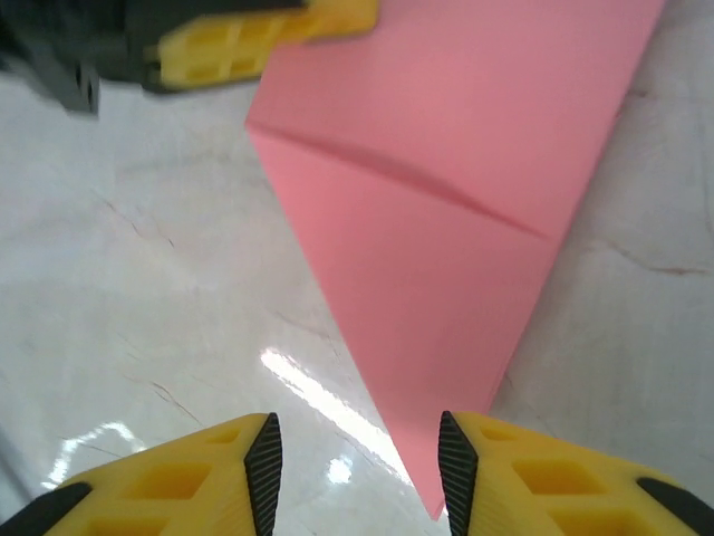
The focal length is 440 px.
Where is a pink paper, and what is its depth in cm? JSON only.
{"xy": [430, 145], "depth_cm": 13.2}
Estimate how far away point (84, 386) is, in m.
0.228
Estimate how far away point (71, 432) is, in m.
0.229
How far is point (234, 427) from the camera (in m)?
0.082
